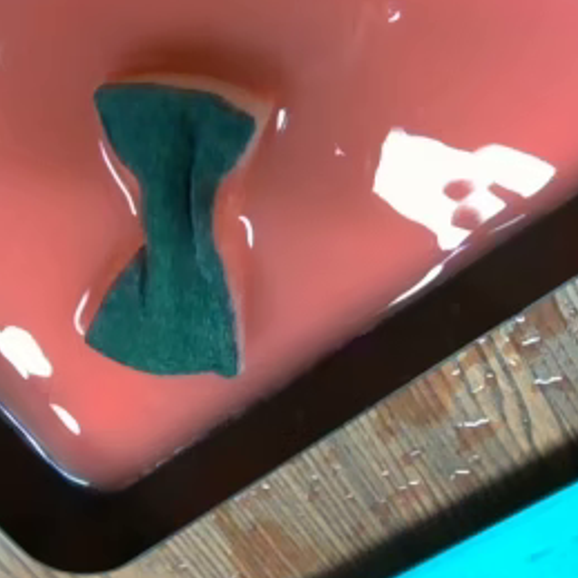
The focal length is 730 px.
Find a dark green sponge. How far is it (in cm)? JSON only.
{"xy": [179, 132], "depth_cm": 20.3}
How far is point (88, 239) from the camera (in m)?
0.24
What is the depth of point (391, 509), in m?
0.28
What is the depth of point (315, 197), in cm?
23.5
